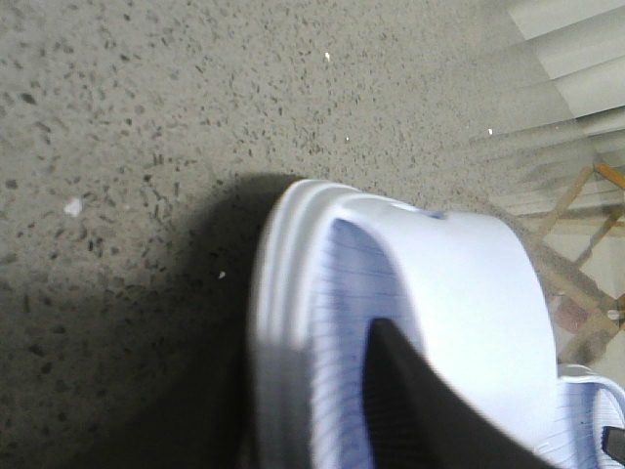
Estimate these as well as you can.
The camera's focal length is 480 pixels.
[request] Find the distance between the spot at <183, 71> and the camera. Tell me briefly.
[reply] About 5.6 in.
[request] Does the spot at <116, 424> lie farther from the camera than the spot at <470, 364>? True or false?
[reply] False.
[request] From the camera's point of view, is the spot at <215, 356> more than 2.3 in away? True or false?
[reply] True.
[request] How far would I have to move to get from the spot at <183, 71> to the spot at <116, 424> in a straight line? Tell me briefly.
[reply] Straight line: 3.7 in.
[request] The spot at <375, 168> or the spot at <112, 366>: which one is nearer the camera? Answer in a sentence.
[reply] Pretty sure it's the spot at <112, 366>.
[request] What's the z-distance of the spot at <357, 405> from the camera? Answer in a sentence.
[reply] I'd say 5.1 in.
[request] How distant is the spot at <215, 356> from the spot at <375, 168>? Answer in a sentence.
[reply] It comes to 6.0 in.
